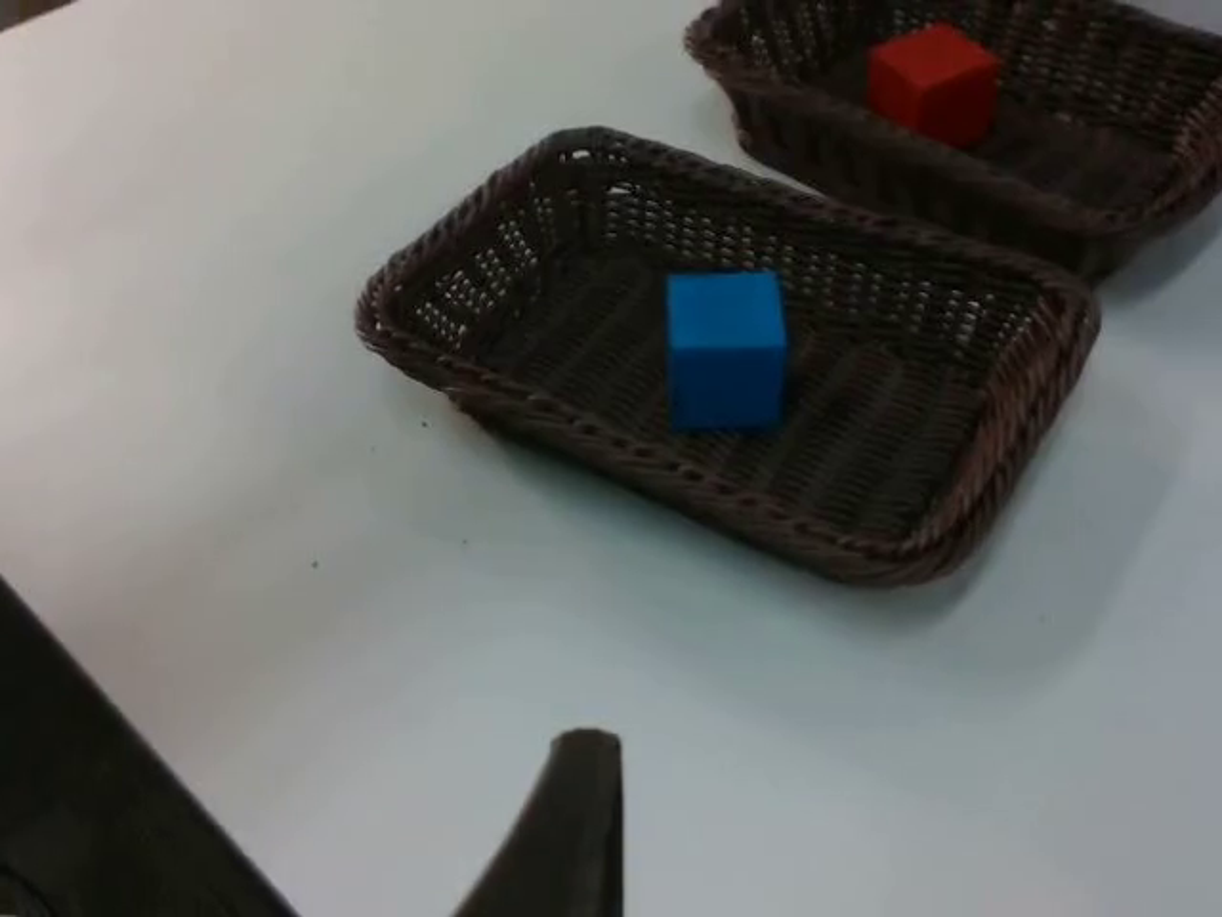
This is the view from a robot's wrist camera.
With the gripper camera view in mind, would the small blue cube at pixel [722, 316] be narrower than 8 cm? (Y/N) Y
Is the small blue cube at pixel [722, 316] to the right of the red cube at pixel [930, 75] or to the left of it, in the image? left
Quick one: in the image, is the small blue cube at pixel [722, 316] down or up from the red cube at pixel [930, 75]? down
